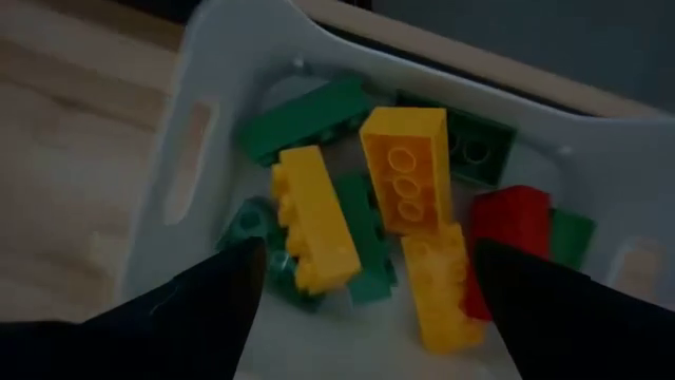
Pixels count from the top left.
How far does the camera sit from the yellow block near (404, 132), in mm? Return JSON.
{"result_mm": 137}
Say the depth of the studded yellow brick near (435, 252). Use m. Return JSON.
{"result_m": 0.167}
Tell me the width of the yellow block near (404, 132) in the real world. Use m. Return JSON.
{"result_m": 0.034}
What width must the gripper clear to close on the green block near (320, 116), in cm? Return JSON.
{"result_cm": 2.2}
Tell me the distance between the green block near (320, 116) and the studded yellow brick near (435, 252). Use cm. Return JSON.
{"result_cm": 8.6}
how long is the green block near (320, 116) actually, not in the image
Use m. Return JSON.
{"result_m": 0.064}
